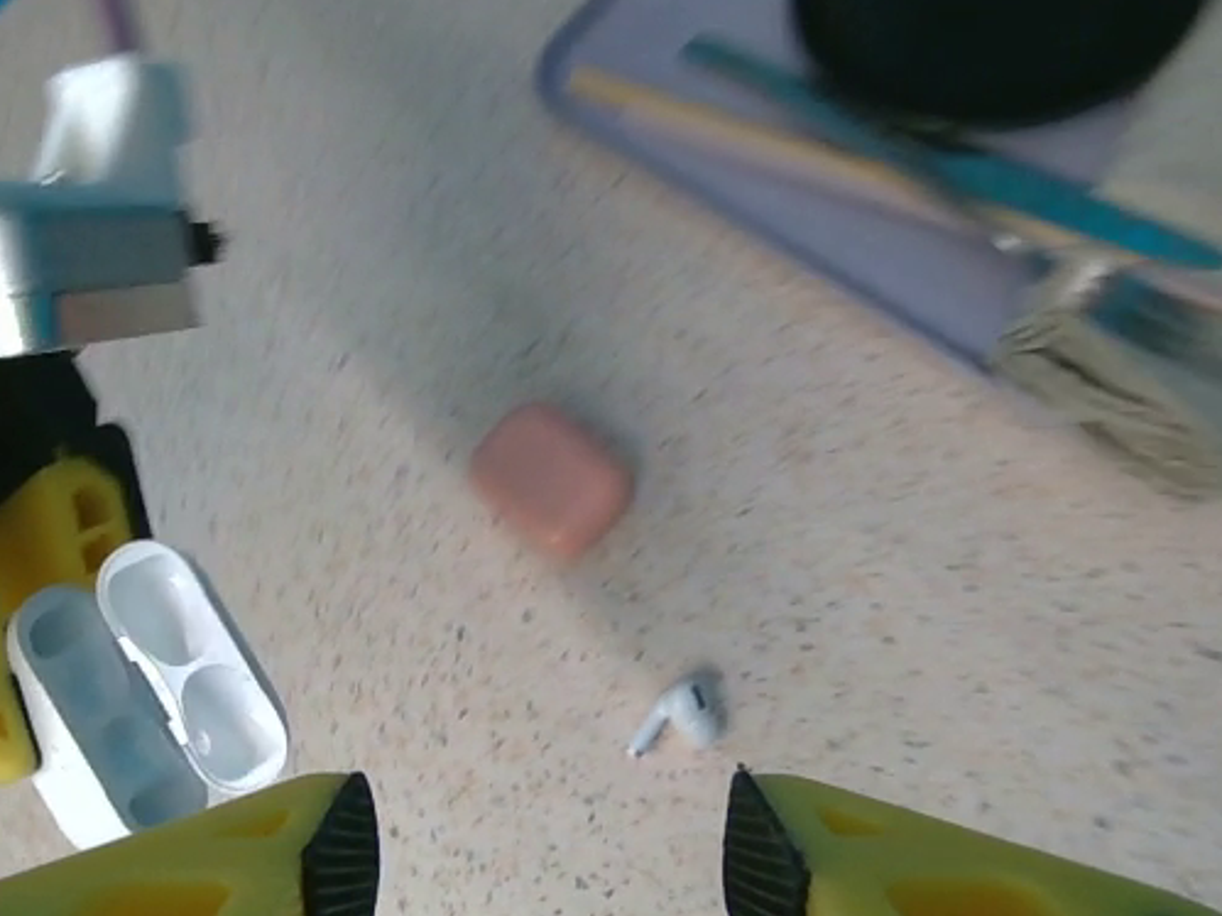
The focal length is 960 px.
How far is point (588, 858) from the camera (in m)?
0.32
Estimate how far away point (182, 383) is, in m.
0.45
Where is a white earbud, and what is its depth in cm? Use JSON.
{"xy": [691, 706], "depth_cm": 31.4}
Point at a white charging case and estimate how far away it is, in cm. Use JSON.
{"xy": [153, 711], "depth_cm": 20.2}
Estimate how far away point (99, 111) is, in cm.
17.9
